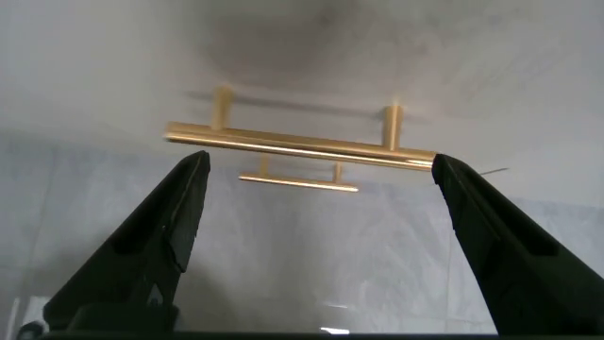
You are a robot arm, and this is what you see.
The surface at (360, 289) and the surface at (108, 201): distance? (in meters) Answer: Estimated: 0.495 meters.
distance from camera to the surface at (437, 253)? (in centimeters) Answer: Maybe 56.7 centimeters.
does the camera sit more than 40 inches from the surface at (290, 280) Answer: no
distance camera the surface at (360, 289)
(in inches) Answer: About 21.8 inches from the camera.
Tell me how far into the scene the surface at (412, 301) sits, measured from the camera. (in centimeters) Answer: Maybe 55.5 centimeters.
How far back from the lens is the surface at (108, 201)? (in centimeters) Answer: Maybe 57.7 centimeters.
